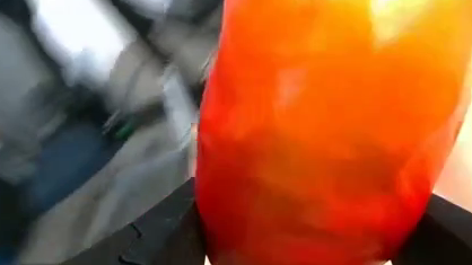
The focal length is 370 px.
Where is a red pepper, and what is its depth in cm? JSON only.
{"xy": [360, 2], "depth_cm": 5.7}
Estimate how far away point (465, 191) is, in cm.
40.7
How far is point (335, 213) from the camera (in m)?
0.072
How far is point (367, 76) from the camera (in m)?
0.060
